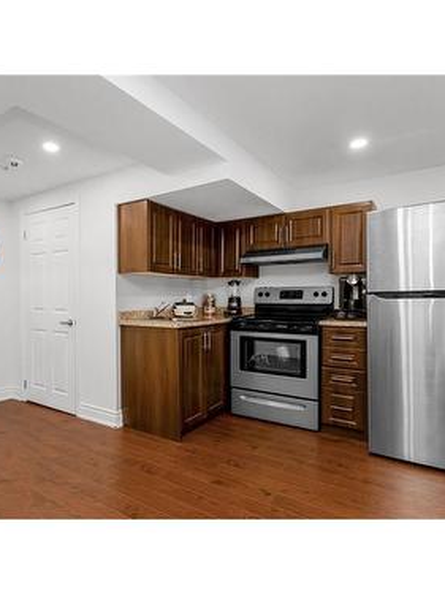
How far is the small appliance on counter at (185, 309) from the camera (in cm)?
345.7
